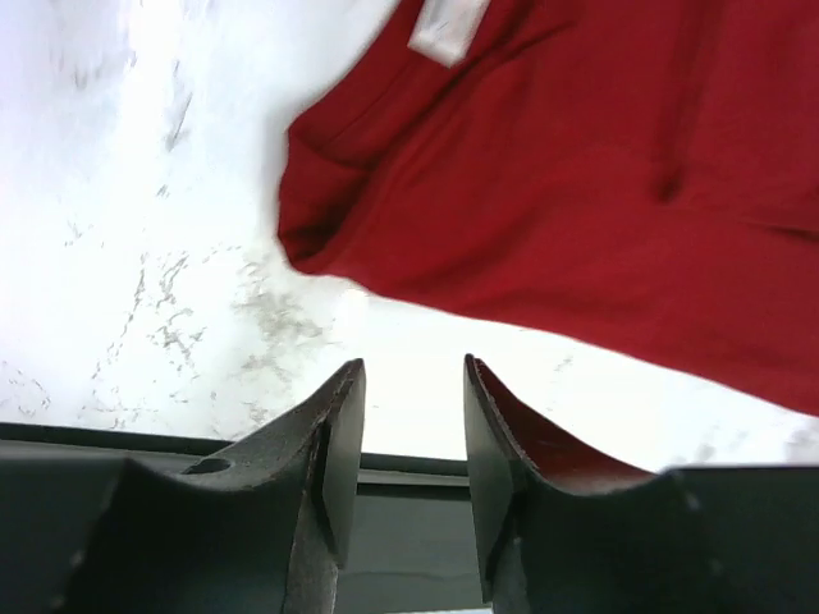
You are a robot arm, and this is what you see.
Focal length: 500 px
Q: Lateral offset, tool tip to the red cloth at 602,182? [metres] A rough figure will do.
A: right by 0.09 metres
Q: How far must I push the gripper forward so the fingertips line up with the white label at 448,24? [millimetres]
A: 112 millimetres
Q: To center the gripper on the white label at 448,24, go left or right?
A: right
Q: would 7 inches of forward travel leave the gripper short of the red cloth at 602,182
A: nope
